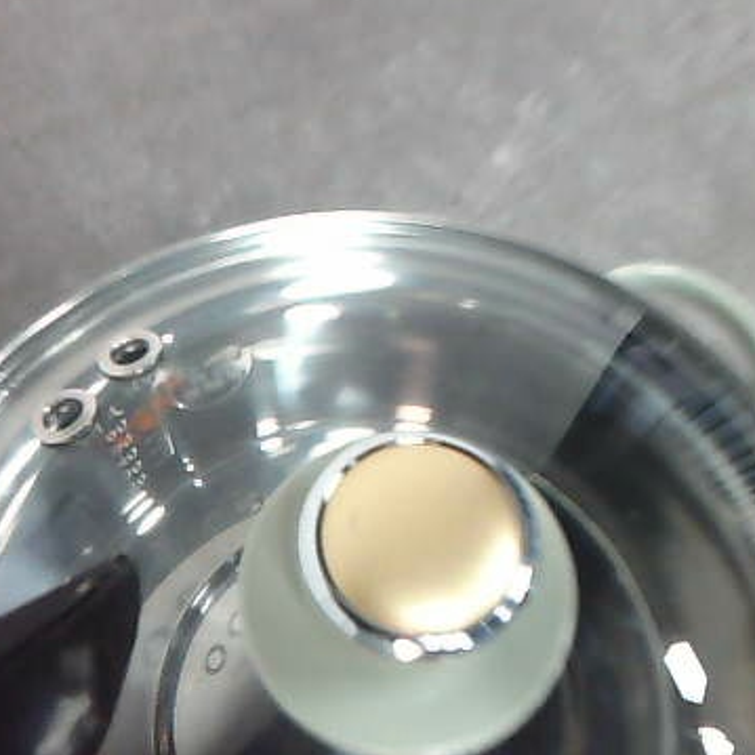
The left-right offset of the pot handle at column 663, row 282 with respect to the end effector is 3 inches to the right.
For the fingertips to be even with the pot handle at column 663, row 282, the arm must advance 8 inches.
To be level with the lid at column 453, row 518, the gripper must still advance 2 inches.
